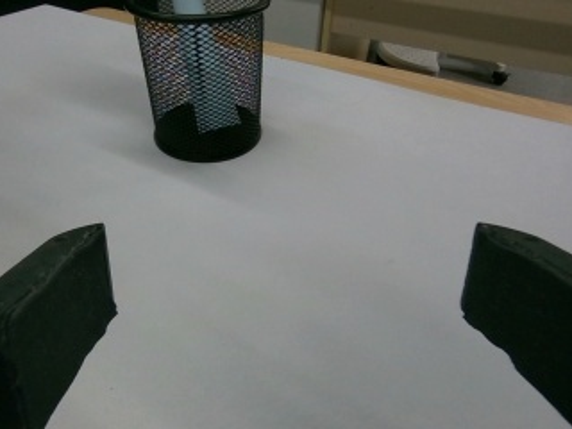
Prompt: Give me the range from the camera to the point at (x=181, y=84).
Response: 9.3 in

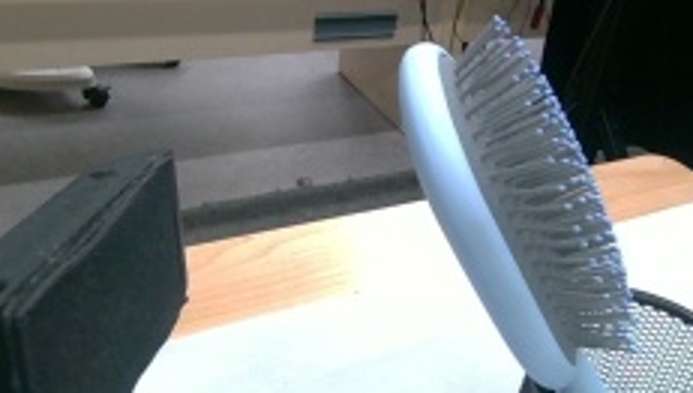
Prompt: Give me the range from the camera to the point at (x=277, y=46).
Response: 57.1 in

